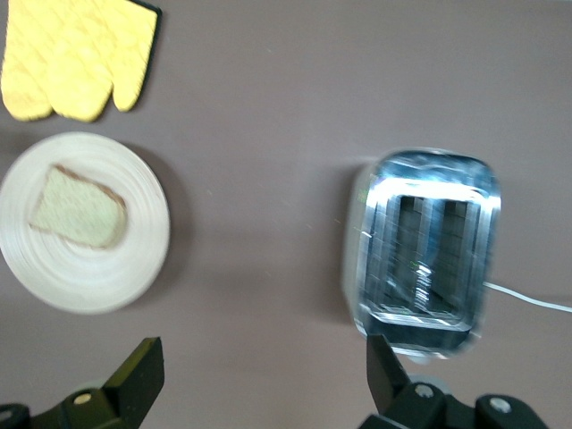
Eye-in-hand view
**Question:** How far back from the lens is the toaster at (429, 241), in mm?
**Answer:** 413mm.

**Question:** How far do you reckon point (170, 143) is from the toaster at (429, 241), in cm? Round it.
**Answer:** roughly 45cm

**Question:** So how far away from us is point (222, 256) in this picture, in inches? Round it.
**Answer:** Looks like 24in.

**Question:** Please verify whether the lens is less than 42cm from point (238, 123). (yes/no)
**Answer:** No

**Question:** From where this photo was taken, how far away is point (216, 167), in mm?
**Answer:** The camera is 599mm from point (216, 167).

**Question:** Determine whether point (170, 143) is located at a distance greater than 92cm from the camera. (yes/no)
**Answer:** No

